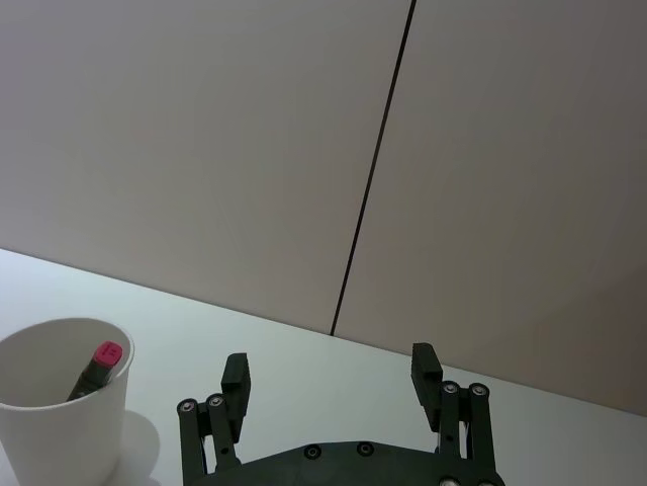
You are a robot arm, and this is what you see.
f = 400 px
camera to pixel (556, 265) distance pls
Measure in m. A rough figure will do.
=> Pixel (556, 265) sits about 0.44 metres away.
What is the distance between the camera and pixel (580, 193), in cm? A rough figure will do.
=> I'd say 40 centimetres.
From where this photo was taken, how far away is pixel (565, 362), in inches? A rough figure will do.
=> Pixel (565, 362) sits about 19 inches away.
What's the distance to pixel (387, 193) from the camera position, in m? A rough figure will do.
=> Roughly 0.44 metres.
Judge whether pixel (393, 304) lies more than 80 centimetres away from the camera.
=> No.
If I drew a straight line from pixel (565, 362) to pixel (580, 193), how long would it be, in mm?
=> 219 millimetres
